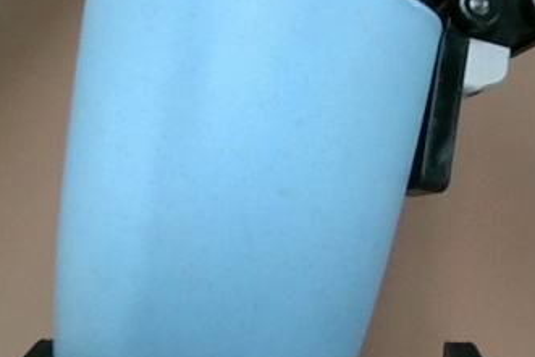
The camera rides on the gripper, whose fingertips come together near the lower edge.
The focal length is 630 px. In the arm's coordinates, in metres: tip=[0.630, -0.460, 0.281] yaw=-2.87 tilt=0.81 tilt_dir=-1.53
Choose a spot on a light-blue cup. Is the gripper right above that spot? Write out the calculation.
Light-blue cup: pixel (251, 92)
Where the gripper would land: (261, 353)
Gap right in the image: about -0.017 m
Gap up in the image: about 0.011 m
Image right, in the arm's axes = (cos(yaw), sin(yaw)) = (cos(-2.87), sin(-2.87)) = (-0.963, -0.268)
Image up, in the arm's axes = (-sin(yaw), cos(yaw)) = (0.268, -0.963)
Move = gap right * image right + gap up * image up = -0.017 * (-0.963, -0.268) + 0.011 * (0.268, -0.963) = (0.019, -0.006) m
Target = tip + move = (0.630, -0.460) + (0.019, -0.006) = (0.649, -0.466) m
Length of the move = sqrt(0.019^2 + (-0.006)^2) = 0.01992 m
Lined up (within 0.02 m)? 0.01992 < 0.02, so yes
